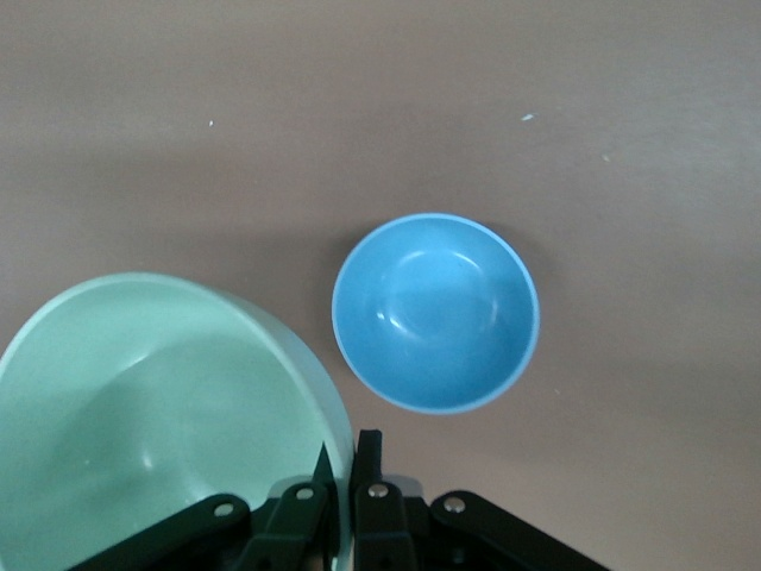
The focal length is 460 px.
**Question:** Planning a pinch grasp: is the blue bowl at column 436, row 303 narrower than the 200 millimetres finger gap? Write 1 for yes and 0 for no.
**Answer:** 1

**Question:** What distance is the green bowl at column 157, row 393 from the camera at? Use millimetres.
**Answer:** 176 millimetres

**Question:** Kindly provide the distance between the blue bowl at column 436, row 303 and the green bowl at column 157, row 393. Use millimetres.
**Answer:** 205 millimetres

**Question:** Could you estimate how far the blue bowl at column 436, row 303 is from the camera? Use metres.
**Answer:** 0.335 metres

